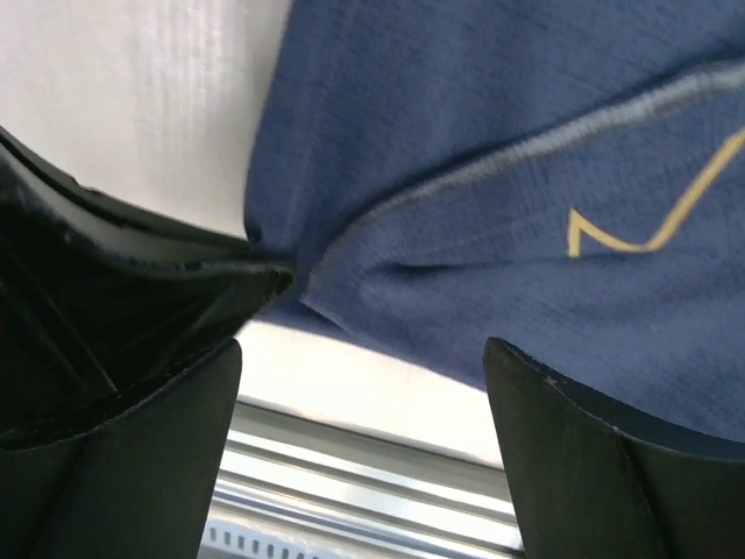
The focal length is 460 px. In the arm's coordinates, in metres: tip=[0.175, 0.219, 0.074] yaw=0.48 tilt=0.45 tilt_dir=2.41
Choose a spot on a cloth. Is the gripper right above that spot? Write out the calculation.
Cloth: at (501, 175)
Where the gripper would land: (385, 271)
Gap right in the image ≈ 0.045 m
Gap up in the image ≈ 0.044 m
Image right, in the arm's axes = (cos(yaw), sin(yaw)) = (cos(0.48), sin(0.48)) = (0.887, 0.462)
Image up, in the arm's axes = (-sin(yaw), cos(yaw)) = (-0.462, 0.887)
Move = gap right · image right + gap up · image up = 0.045 · (0.887, 0.462) + 0.044 · (-0.462, 0.887) = (0.020, 0.060) m
New position = tip + move = (0.175, 0.219) + (0.020, 0.060) = (0.195, 0.279) m
Length of the move = √(0.020² + 0.060²) = 0.063 m
Lined up (within 0.02 m)? 0.063 ≥ 0.02, so no
